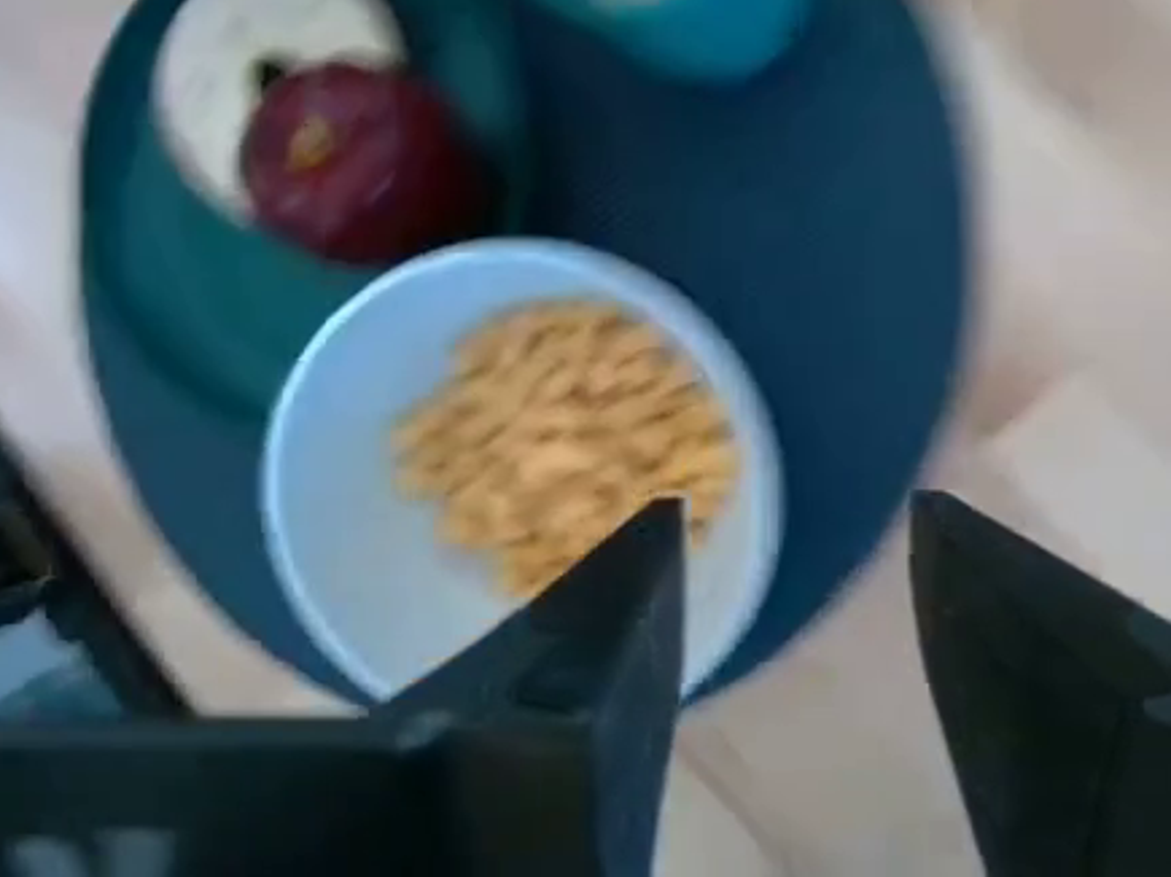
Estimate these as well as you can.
<question>Could a parallel gripper set to 3 cm close around the red fruit at column 364, row 168?
1) Yes
2) No</question>
<answer>2)</answer>
<question>When you look at this picture and think about how far things are from the camera, which would you say is nearer, the teal plate at column 224, row 297 or the red fruit at column 364, row 168?
1) the red fruit
2) the teal plate</question>
<answer>1)</answer>
